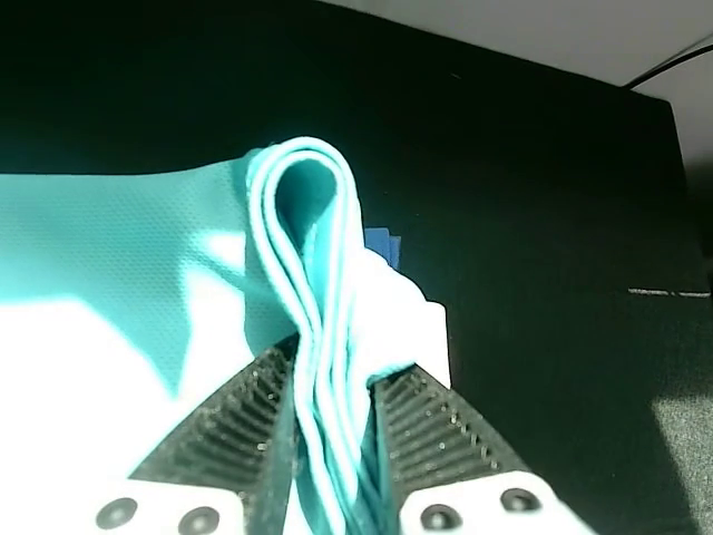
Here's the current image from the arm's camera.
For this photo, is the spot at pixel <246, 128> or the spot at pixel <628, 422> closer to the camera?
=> the spot at pixel <246, 128>
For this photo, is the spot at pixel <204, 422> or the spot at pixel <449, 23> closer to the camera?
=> the spot at pixel <204, 422>
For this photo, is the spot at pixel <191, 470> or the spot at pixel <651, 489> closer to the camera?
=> the spot at pixel <191, 470>
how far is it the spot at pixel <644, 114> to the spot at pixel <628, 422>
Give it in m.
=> approximately 0.23 metres
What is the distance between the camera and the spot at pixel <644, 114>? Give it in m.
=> approximately 0.39 metres
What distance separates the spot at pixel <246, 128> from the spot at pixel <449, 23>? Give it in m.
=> approximately 0.16 metres
